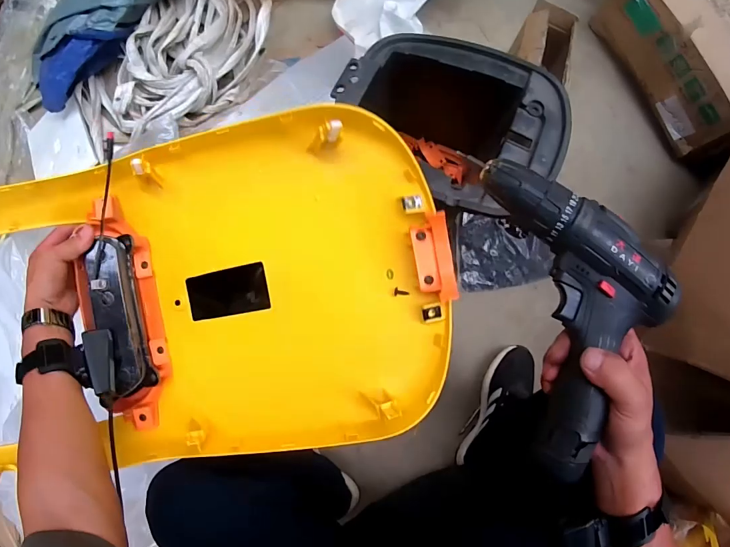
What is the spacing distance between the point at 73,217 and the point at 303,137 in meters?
0.296

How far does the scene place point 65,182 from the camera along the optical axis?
348 millimetres

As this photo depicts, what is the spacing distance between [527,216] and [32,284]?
1.566 ft

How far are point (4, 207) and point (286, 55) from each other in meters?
0.754

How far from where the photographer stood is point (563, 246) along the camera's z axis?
0.274 meters

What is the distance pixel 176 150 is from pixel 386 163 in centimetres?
19.7

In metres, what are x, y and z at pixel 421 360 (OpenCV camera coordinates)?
(0.051, 0.077, 0.357)

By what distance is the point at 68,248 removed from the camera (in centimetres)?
35.5

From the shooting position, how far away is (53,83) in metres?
0.720

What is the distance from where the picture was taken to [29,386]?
10.96 inches

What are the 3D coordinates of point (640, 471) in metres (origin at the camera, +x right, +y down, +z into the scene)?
(0.222, 0.148, 0.241)

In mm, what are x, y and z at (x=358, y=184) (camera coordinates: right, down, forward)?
(-5, -80, 363)

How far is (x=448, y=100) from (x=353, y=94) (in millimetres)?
261

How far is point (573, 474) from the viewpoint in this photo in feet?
0.822

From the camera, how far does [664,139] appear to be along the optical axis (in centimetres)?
78.2

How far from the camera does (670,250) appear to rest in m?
0.551

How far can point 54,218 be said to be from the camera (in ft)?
1.260

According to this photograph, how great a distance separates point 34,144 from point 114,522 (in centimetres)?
115.1
